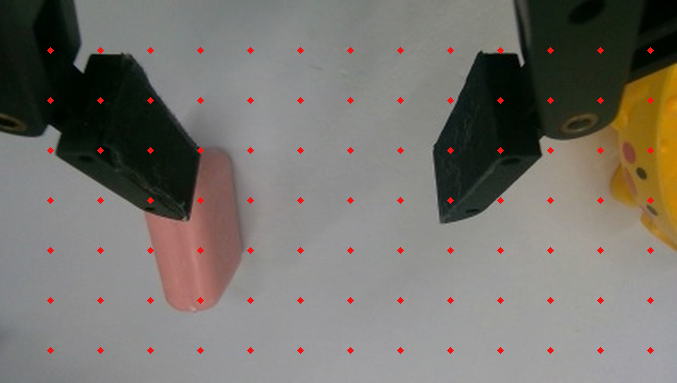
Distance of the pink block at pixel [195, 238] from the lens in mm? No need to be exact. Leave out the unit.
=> 167
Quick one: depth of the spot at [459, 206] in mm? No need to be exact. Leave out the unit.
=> 94
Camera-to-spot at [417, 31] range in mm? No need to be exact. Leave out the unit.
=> 175
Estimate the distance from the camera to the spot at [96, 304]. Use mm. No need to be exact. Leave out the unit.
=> 250
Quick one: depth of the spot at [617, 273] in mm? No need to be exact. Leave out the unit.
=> 228
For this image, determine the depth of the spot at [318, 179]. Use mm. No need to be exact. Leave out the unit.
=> 208
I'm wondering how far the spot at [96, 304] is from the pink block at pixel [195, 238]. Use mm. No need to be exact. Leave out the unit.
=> 148
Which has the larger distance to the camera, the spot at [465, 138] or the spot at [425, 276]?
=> spot at [425, 276]
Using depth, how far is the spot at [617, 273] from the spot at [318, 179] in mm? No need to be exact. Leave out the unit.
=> 207
